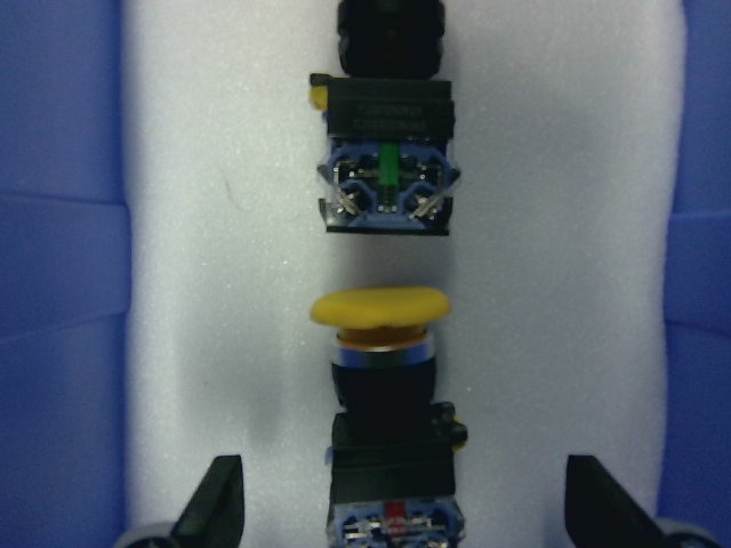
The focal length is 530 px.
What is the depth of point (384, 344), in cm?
14.3
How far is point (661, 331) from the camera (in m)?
0.17
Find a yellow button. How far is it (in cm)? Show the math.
Pixel: (412, 305)
Edges: (310, 311), (449, 304)
Size in the image = sqrt((449 - 310)**2 + (311 - 304)**2) = 139 px
Real size ~ 4.0 cm
Distance = focal length * real size / size in the image = 530 * 4.0 / 139 = 15.3 cm
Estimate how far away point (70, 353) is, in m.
0.14
